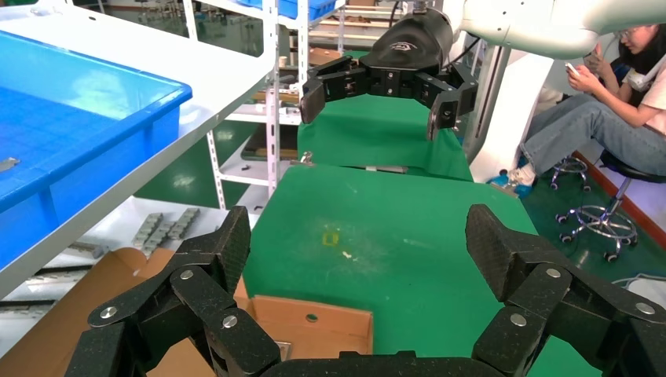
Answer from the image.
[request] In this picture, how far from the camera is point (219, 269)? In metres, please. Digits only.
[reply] 0.121
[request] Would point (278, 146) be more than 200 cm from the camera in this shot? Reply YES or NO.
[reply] NO
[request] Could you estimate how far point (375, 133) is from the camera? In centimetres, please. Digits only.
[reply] 148.1
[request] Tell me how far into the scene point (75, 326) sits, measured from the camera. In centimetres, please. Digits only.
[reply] 43.4
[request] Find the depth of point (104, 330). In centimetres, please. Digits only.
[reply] 8.6
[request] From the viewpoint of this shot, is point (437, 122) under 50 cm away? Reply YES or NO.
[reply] YES
